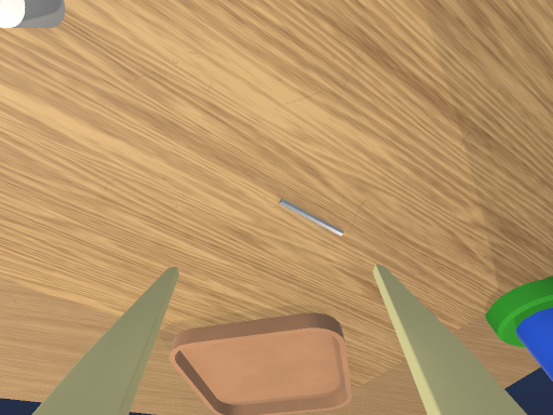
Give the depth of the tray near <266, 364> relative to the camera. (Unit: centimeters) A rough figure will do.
Roughly 34 cm.
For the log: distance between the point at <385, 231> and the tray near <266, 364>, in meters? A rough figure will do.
Roughly 0.24 m.
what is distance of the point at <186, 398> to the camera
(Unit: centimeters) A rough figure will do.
Roughly 41 cm.
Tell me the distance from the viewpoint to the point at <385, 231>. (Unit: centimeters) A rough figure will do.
Roughly 23 cm.
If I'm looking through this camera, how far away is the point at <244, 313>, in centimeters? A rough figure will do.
Roughly 29 cm.
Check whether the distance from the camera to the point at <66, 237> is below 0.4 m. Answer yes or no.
Yes.
